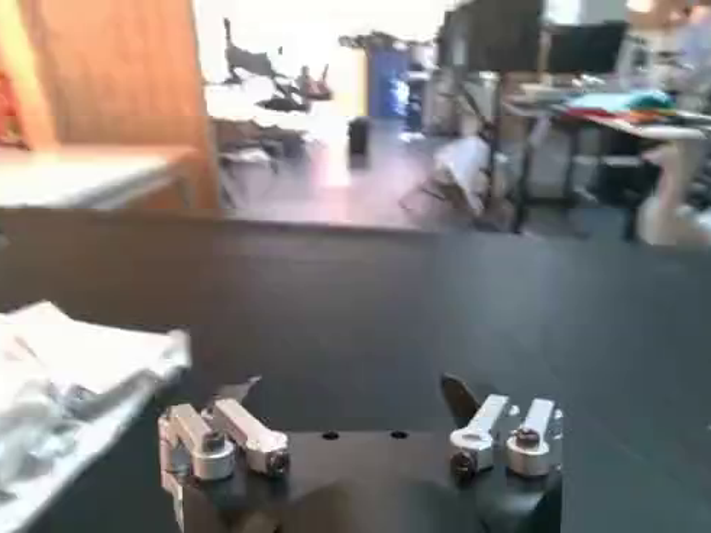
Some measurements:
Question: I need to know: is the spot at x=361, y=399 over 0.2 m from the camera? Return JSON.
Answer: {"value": true}

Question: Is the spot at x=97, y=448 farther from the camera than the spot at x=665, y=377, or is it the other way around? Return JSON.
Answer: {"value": "spot at x=665, y=377"}

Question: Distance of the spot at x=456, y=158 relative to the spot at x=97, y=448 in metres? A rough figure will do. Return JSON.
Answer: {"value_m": 3.33}

